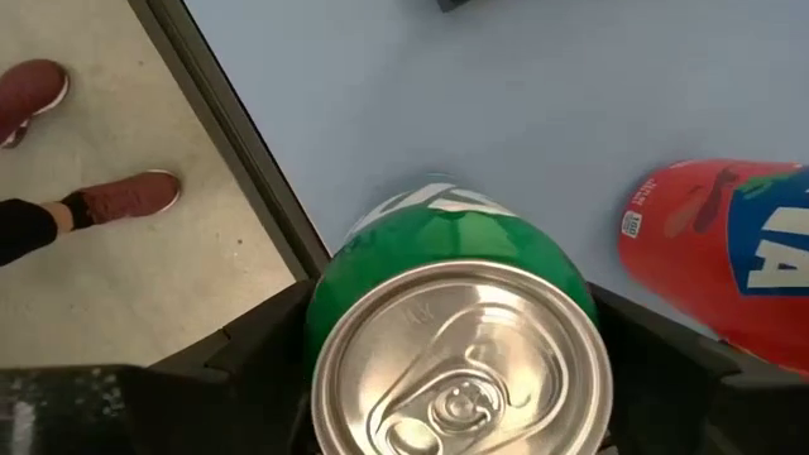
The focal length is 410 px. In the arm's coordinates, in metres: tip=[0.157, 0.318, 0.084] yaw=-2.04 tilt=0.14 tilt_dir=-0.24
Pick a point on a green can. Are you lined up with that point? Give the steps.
Green can: at (462, 367)
Where the gripper would land: (450, 299)
Offset right in the image ≈ 0.000 m
Offset up in the image ≈ 0.003 m
Image right, in the arm's axes = (cos(yaw), sin(yaw)) = (cos(-2.04), sin(-2.04)) = (-0.452, -0.892)
Image up, in the arm's axes = (-sin(yaw), cos(yaw)) = (0.892, -0.452)
Move = offset right × image right + offset up × image up = 0.000 × (-0.452, -0.892) + 0.003 × (0.892, -0.452) = (0.003, -0.001) m
Target = tip + move = (0.157, 0.318) + (0.003, -0.001) = (0.160, 0.317) m
Length of the move = √(0.003² + (-0.001)²) = 0.003 m
Lined up (within 0.02 m)? 0.003 < 0.02, so yes
